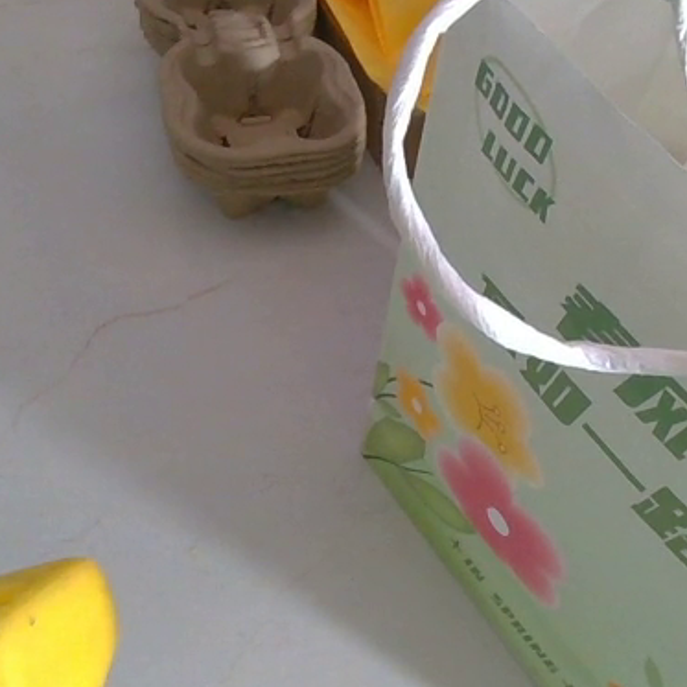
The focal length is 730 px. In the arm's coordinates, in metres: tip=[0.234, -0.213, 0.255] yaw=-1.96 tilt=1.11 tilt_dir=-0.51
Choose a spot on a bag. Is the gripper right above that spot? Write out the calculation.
Bag: at (641, 505)
Spot straight below the gripper: below the picture
Error right in the picture ≈ 0.060 m
Error up in the picture ≈ 0.043 m
Picture right, in the arm's axes = (cos(yaw), sin(yaw)) = (cos(-1.96), sin(-1.96)) = (-0.379, -0.925)
Picture up, in the arm's axes = (-sin(yaw), cos(yaw)) = (0.925, -0.379)
Move = error right * picture right + error up * picture up = 0.060 * (-0.379, -0.925) + 0.043 * (0.925, -0.379) = (0.017, -0.072) m
Target = tip + move = (0.234, -0.213) + (0.017, -0.072) = (0.251, -0.285) m
Distance to move = sqrt(0.017^2 + (-0.072)^2) = 0.074 m
Lined up (within 0.02 m)? 0.074 >= 0.02, so no
